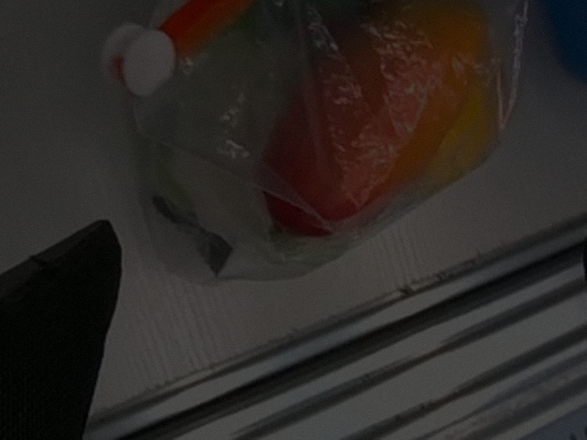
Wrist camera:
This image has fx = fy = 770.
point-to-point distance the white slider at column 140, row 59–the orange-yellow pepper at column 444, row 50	11.3 centimeters
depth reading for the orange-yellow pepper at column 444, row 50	25.8 centimeters
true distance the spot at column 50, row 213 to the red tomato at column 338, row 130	19.4 centimeters
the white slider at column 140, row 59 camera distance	19.3 centimeters
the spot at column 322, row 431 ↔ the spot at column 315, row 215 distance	22.5 centimeters
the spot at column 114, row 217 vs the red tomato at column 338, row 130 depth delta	14.6 centimeters
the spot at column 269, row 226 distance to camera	27.6 centimeters
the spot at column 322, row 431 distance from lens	44.8 centimeters
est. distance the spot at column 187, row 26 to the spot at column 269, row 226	9.5 centimeters
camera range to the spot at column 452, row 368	46.8 centimeters
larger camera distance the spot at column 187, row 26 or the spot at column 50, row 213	the spot at column 50, row 213
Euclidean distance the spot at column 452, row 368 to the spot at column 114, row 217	22.0 centimeters
